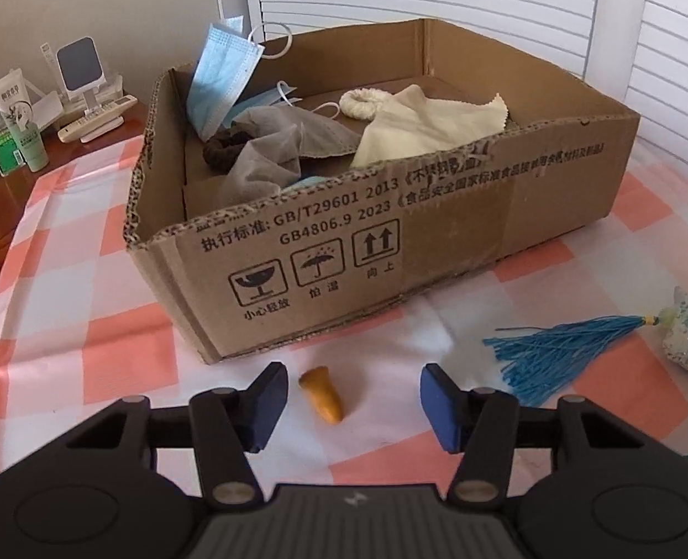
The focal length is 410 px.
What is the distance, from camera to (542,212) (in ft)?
0.607

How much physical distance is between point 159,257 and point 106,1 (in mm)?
808

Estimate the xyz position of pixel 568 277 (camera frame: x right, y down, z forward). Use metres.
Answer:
(0.120, -0.001, 0.198)

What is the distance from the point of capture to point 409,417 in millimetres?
157

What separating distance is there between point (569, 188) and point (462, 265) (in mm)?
69

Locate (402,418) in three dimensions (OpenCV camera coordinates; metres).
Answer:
(0.023, 0.055, 0.157)

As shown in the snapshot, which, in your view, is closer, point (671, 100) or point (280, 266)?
point (280, 266)

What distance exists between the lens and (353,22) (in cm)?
59.4

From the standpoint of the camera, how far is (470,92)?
318mm

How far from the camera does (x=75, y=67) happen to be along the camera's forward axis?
0.455m

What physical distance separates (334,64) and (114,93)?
47.3 centimetres

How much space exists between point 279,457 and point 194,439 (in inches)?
3.27

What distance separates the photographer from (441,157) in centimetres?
14.3

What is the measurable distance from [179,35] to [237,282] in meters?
0.847

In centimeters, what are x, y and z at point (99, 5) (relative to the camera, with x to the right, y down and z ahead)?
(-48.5, -53.0, 56.7)

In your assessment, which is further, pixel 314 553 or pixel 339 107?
pixel 339 107

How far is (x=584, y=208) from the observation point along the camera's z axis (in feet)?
0.649

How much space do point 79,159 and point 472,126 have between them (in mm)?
369

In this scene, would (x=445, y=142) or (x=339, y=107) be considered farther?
(x=339, y=107)

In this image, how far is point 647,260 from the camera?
7.82 inches

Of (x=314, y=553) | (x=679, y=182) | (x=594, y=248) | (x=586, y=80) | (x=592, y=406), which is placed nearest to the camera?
(x=314, y=553)

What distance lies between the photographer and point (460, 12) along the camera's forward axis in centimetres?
44.5

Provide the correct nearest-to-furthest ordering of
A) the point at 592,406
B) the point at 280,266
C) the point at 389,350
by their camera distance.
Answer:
the point at 592,406 → the point at 280,266 → the point at 389,350
